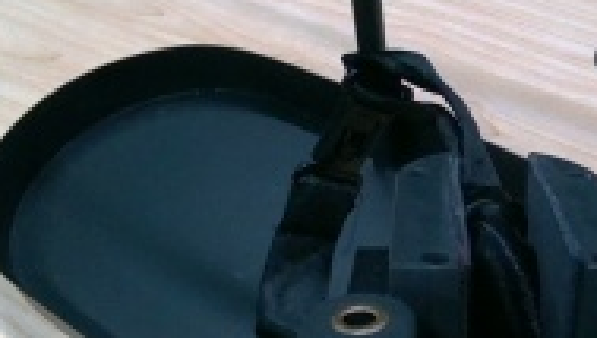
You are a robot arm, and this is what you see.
Question: How far does the camera sit from pixel <168, 311>, in inches?
Answer: 11.5

Question: What depth would a depth sensor at the camera report for pixel <566, 146>, in inches?
Answer: 12.5

Question: Pixel <367, 320> is how far from pixel <519, 140>, in inches?
Answer: 10.9

Question: How far away from the viewer does pixel <579, 80> sit, in inches?
Answer: 13.7

